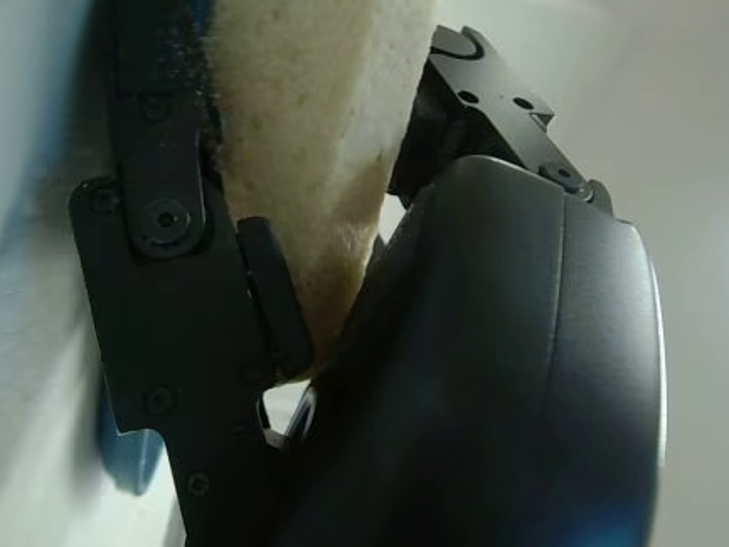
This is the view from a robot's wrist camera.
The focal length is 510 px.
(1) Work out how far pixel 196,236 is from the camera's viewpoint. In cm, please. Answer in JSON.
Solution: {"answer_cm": 7.6}
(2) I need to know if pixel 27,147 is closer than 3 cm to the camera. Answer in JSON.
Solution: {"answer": false}
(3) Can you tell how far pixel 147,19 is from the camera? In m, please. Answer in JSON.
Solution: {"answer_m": 0.076}
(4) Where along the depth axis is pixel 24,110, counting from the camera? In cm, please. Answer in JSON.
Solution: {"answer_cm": 5.9}
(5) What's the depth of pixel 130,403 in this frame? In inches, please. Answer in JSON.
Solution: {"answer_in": 2.8}
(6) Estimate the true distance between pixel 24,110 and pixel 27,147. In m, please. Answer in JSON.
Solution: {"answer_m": 0.005}
